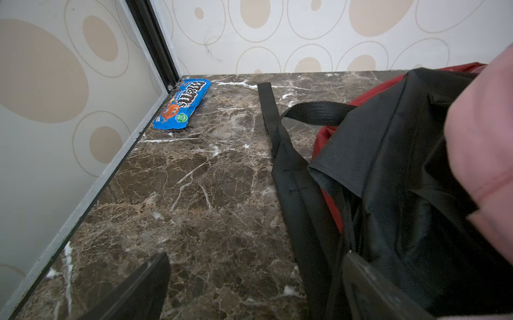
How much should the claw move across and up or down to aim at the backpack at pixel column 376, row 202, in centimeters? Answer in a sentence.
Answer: Slide 8.6cm to the right and 0.5cm up.
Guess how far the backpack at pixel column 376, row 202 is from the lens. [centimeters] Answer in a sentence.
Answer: Its depth is about 12.7cm.
